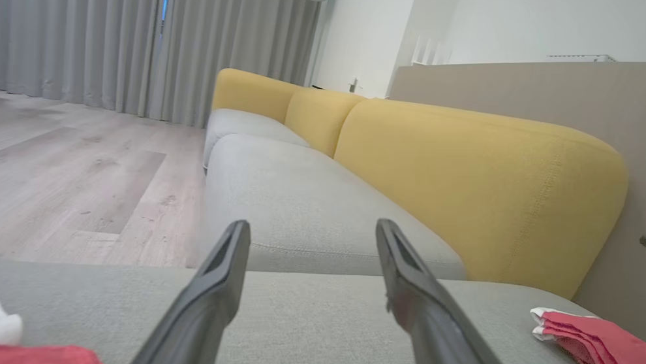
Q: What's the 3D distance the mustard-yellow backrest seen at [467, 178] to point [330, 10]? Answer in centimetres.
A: 278.9 cm.
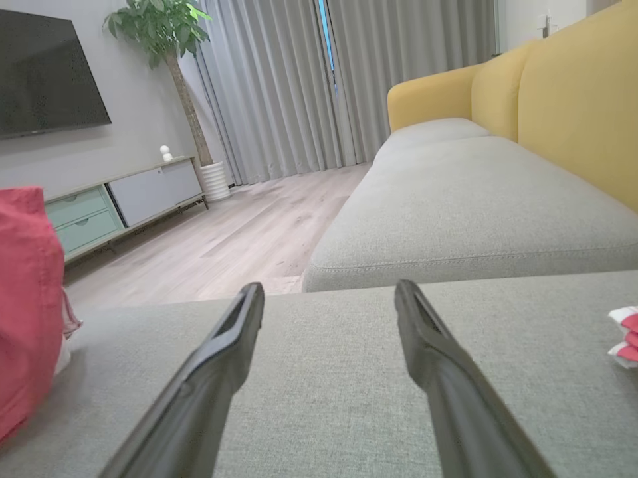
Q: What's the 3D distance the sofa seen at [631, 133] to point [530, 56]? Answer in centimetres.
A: 81.2 cm.
